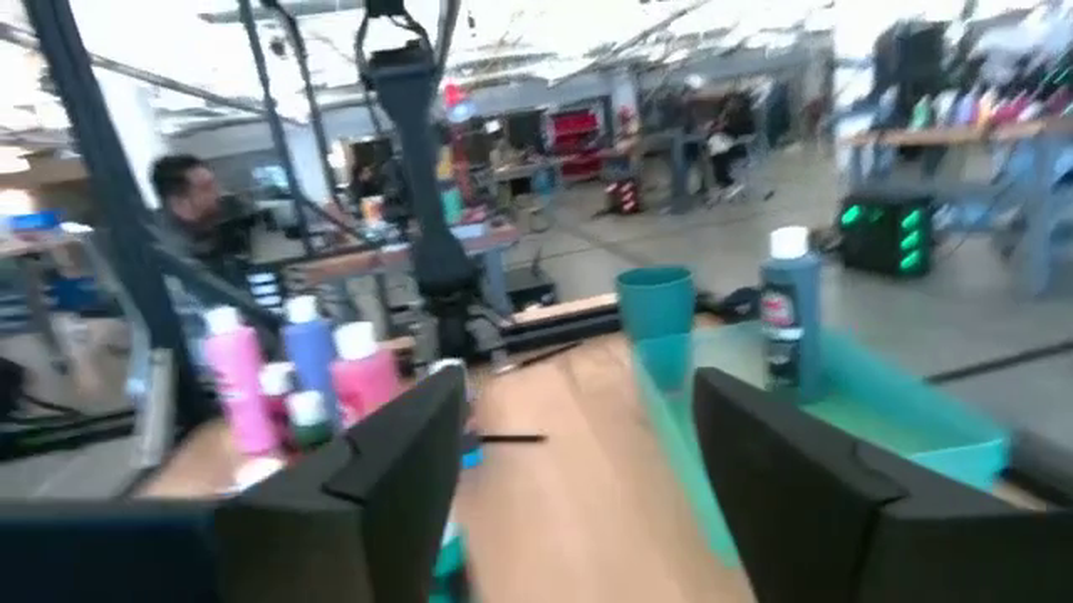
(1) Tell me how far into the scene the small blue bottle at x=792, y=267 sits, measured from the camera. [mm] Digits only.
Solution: 486
